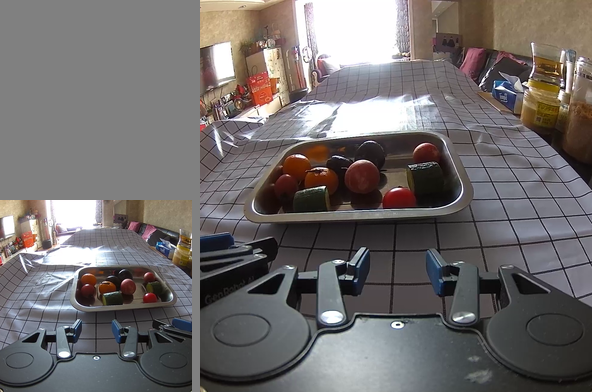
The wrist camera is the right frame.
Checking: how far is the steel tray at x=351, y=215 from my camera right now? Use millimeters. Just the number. 193
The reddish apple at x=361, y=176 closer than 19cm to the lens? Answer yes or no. no
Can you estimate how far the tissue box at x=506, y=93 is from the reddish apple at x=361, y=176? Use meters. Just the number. 0.482
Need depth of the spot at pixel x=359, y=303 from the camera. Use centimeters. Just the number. 16.1
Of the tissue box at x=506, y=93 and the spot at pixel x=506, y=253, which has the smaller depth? spot at pixel x=506, y=253
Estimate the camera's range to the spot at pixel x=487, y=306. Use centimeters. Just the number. 14.2
